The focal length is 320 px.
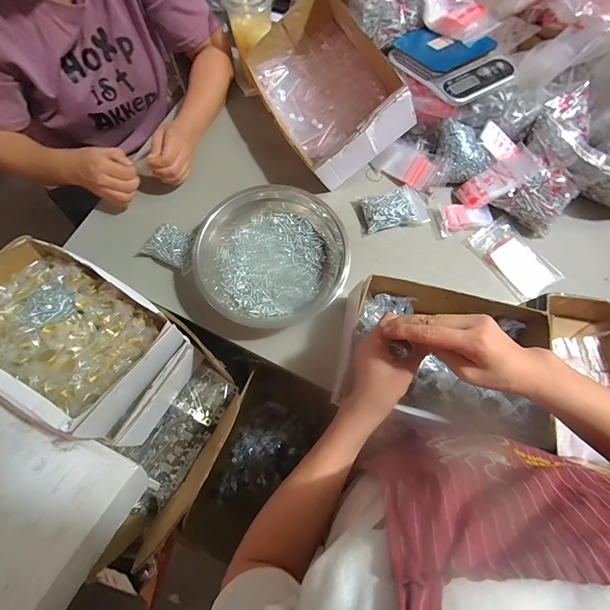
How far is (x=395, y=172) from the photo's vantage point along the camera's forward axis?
62.6 centimetres

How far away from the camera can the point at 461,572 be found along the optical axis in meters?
0.183

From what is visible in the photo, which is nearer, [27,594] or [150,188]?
[27,594]

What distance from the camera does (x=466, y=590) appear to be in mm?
176

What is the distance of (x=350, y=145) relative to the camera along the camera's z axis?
0.514m

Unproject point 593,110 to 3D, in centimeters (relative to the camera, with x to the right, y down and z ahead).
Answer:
(53.4, -36.1, 58.7)

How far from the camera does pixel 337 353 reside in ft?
1.780

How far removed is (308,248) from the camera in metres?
0.573

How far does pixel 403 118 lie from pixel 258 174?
288mm

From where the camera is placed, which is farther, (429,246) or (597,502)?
(429,246)

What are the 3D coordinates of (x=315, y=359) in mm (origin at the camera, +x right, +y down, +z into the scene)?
(17, 93, 539)

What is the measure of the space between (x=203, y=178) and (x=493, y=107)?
564 millimetres

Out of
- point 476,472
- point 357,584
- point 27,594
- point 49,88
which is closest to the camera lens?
point 357,584

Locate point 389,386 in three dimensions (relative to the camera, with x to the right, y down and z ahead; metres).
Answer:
(0.099, 0.097, 0.373)

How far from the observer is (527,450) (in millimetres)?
324

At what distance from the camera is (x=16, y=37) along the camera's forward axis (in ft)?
1.641

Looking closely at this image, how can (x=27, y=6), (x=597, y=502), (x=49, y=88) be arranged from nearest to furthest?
(x=597, y=502) < (x=27, y=6) < (x=49, y=88)

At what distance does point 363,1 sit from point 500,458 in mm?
772

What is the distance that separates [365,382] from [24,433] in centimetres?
51.9

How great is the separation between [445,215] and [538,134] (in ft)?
0.718

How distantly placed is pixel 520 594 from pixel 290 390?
0.626 meters

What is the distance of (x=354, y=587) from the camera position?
190 millimetres

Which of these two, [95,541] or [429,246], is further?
[429,246]
